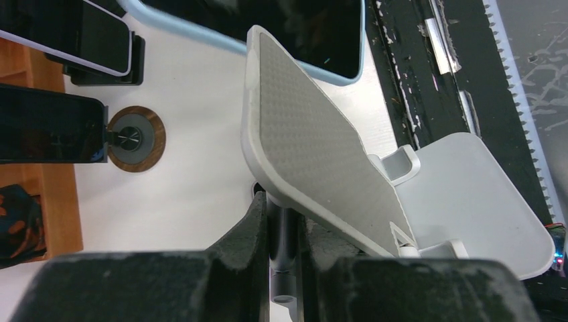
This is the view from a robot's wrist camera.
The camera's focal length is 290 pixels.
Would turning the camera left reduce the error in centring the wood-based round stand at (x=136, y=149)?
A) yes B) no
A

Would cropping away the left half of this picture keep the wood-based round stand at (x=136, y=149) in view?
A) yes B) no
B

